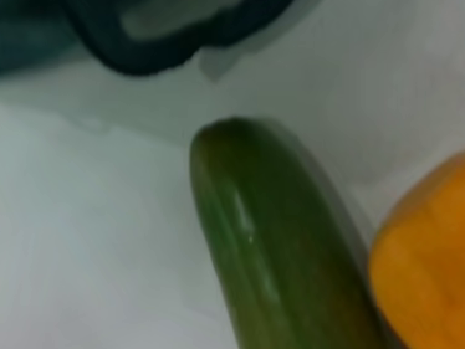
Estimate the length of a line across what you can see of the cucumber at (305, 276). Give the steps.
Physical span ≈ 4.6 cm
Opposite edges: (226, 301), (353, 262)
Span in the image = √((353 − 226)² + (301 − 262)²) = 133 px
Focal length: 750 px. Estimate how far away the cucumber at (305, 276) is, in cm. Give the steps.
Depth = focal length × physical span ÷ span in the image = 750 × 4.6 ÷ 133 = 25.9 cm
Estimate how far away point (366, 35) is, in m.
0.305
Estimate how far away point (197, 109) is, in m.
0.329
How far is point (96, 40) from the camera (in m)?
0.239
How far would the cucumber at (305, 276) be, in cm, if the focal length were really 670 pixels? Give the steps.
Depth = focal length × physical span ÷ span in the image = 670 × 4.6 ÷ 133 = 23.2 cm
